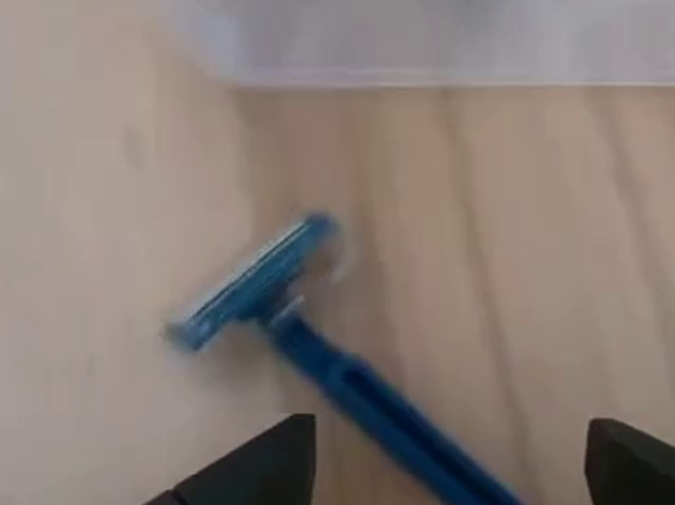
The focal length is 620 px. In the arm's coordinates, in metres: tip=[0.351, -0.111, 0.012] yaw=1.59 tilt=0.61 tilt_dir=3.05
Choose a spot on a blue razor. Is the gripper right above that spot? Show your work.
Blue razor: at (370, 399)
Going straight down, the gripper lands at: (448, 446)
Error right in the picture ≈ -0.016 m
Error up in the picture ≈ 0.009 m
Picture right, in the arm's axes = (cos(yaw), sin(yaw)) = (cos(1.59), sin(1.59)) = (-0.019, 1.000)
Picture up, in the arm's axes = (-sin(yaw), cos(yaw)) = (-1.000, -0.019)
Move = error right × picture right + error up × picture up = -0.016 × (-0.019, 1.000) + 0.009 × (-1.000, -0.019) = (-0.009, -0.016) m
Target = tip + move = (0.351, -0.111) + (-0.009, -0.016) = (0.342, -0.127) m
Length of the move = √((-0.009)² + (-0.016)²) = 0.018 m
Lined up (within 0.02 m)? 0.018 < 0.02, so yes
